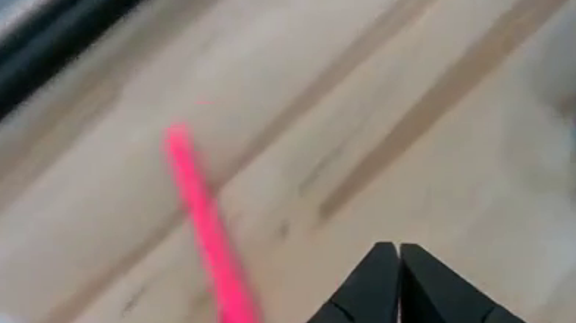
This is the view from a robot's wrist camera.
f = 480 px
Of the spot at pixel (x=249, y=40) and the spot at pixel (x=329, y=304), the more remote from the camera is the spot at pixel (x=249, y=40).
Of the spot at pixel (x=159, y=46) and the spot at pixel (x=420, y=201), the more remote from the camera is the spot at pixel (x=159, y=46).
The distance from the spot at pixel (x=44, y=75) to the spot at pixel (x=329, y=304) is 220 millimetres.
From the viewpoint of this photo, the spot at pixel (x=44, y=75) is 247 millimetres away.
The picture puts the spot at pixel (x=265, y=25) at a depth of 235 millimetres.
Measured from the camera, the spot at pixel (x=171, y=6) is 245 millimetres away.
